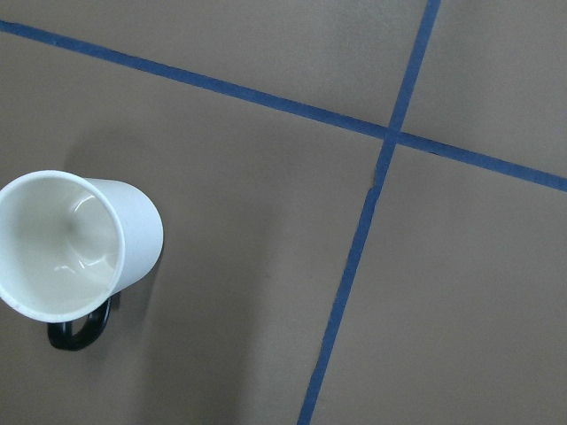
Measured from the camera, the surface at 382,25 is 328 millimetres away.
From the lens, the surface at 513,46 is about 322 millimetres away.
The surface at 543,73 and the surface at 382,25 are 132 millimetres apart.
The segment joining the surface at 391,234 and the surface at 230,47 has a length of 202 millimetres.
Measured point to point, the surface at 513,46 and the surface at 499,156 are 87 millimetres apart.
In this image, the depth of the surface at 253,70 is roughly 335 millimetres.
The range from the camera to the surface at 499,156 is 328 millimetres.
